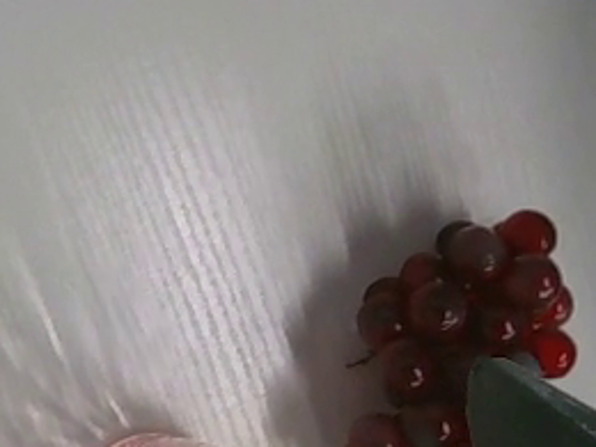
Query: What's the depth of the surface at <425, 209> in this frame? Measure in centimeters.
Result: 38 centimetres
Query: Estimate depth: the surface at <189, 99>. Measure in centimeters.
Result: 33 centimetres
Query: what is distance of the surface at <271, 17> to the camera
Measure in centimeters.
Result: 34 centimetres
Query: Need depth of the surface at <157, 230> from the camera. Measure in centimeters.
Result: 32 centimetres
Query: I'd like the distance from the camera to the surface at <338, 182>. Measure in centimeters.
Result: 36 centimetres
